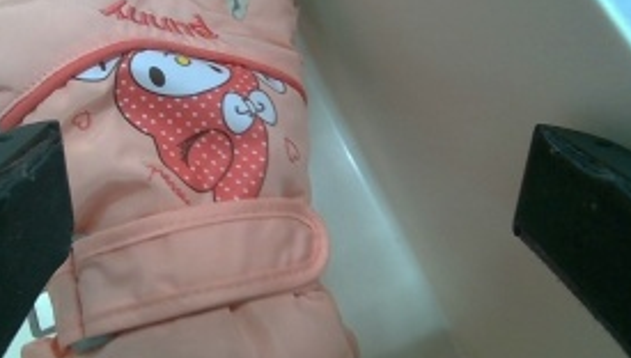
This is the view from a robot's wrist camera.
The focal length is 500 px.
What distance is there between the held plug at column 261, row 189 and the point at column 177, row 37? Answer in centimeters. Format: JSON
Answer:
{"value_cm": null}
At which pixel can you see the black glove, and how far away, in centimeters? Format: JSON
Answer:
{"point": null, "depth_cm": null}
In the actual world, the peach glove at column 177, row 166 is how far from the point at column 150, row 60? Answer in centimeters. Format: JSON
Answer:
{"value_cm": 3.1}
